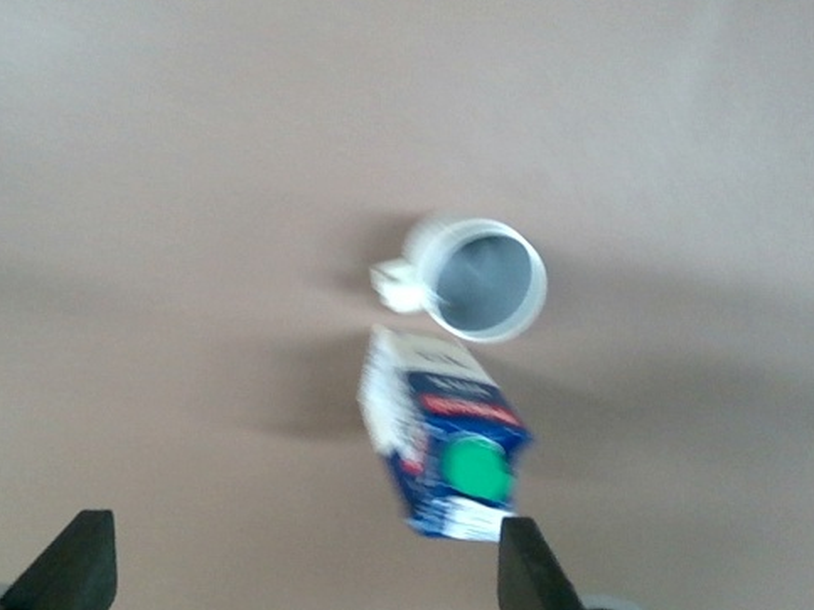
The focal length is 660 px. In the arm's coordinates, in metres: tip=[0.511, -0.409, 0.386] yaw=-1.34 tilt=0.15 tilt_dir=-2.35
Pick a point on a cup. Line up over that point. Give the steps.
Cup: pixel (477, 275)
Spot straight below the gripper: (299, 282)
Offset right in the image ≈ 0.148 m
Offset up in the image ≈ 0.004 m
Image right, in the arm's axes = (cos(yaw), sin(yaw)) = (cos(-1.34), sin(-1.34)) = (0.229, -0.973)
Image up, in the arm's axes = (-sin(yaw), cos(yaw)) = (0.973, 0.229)
Move = offset right * image right + offset up * image up = 0.148 * (0.229, -0.973) + 0.004 * (0.973, 0.229) = (0.038, -0.143) m
Goal = tip + move = (0.511, -0.409) + (0.038, -0.143) = (0.549, -0.552) m
Length of the move = sqrt(0.038^2 + (-0.143)^2) = 0.148 m
Lined up before moving (within 0.02 m)? 0.148 >= 0.02, so no
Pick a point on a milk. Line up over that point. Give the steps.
Milk: pixel (449, 459)
Spot straight below the gripper: (299, 282)
Offset right in the image ≈ 0.084 m
Offset up in the image ≈ -0.072 m
Image right, in the arm's axes = (cos(yaw), sin(yaw)) = (cos(-1.34), sin(-1.34)) = (0.229, -0.973)
Image up, in the arm's axes = (-sin(yaw), cos(yaw)) = (0.973, 0.229)
Move = offset right * image right + offset up * image up = 0.084 * (0.229, -0.973) + (-0.072) * (0.973, 0.229) = (-0.051, -0.098) m
Goal = tip + move = (0.511, -0.409) + (-0.051, -0.098) = (0.460, -0.507) m
Length of the move = sqrt((-0.051)^2 + (-0.098)^2) = 0.110 m
Lined up before moving (within 0.02 m)? 0.110 >= 0.02, so no
